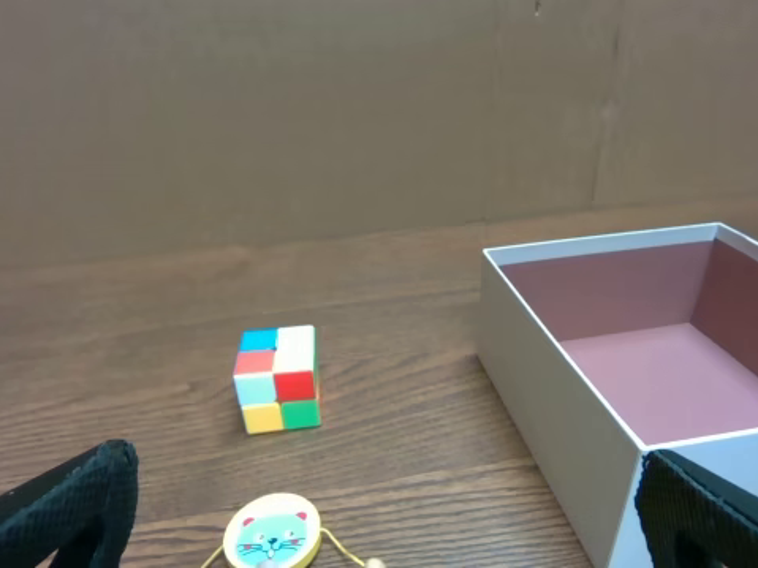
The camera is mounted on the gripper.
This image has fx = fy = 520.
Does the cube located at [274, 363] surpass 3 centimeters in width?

Yep.

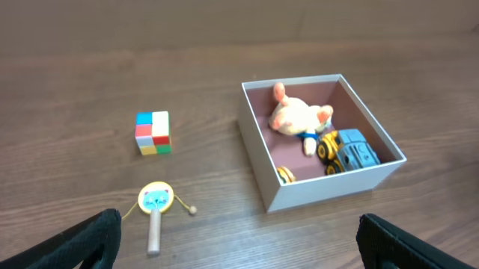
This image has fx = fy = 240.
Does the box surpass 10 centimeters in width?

Yep.

